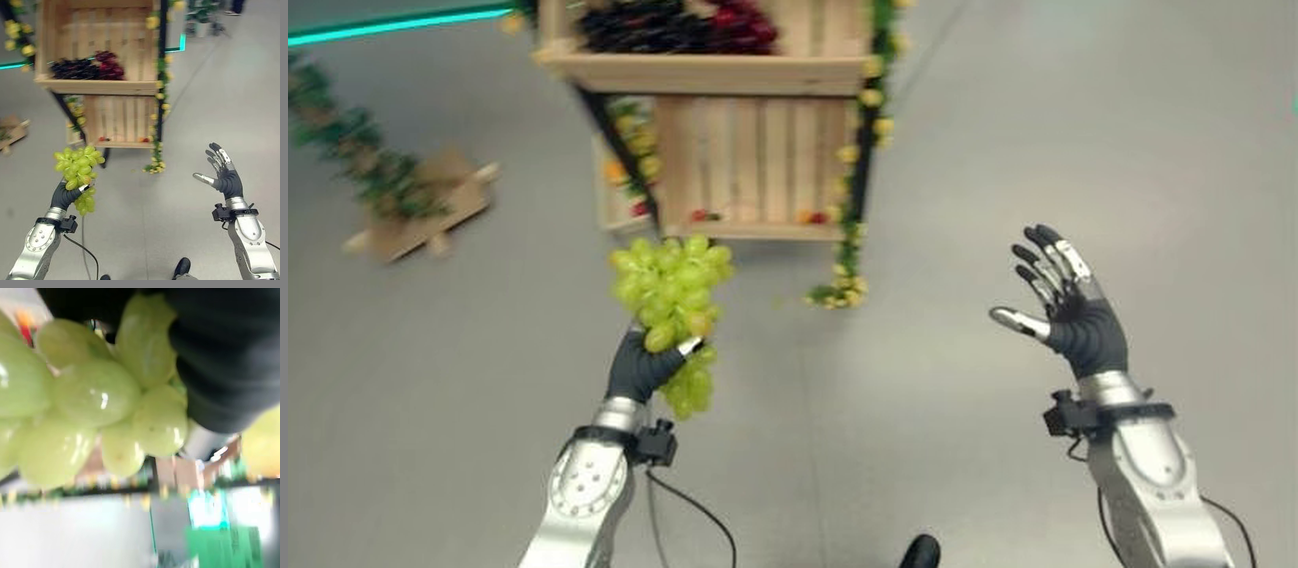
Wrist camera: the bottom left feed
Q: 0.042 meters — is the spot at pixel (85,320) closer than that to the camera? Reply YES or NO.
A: NO.
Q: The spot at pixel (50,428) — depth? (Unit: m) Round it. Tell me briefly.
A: 0.08 meters.
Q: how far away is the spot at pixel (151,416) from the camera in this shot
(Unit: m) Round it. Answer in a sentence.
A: It's roughly 0.08 meters from the lens.
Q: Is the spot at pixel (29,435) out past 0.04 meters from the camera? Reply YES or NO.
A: YES.
